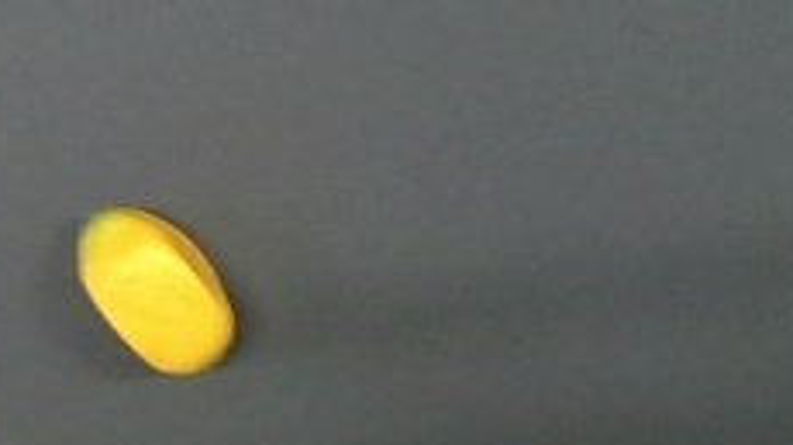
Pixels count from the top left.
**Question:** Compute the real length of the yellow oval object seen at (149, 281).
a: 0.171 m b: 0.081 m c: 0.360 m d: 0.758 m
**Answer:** b

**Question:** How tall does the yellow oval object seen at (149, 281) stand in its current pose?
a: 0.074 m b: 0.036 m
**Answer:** b

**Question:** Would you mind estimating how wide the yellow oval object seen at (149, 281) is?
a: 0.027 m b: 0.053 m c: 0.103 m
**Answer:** b

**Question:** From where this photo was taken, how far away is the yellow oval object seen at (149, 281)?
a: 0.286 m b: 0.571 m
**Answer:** b

